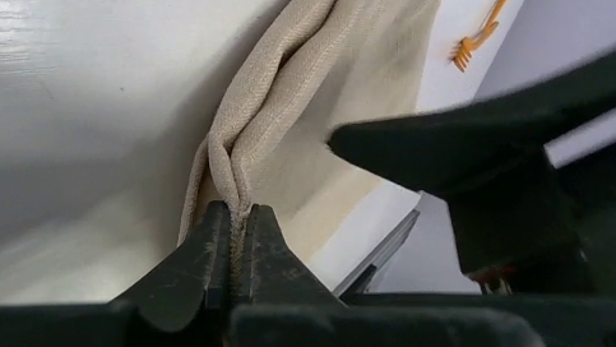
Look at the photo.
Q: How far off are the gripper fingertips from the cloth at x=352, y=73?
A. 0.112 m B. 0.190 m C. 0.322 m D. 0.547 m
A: A.
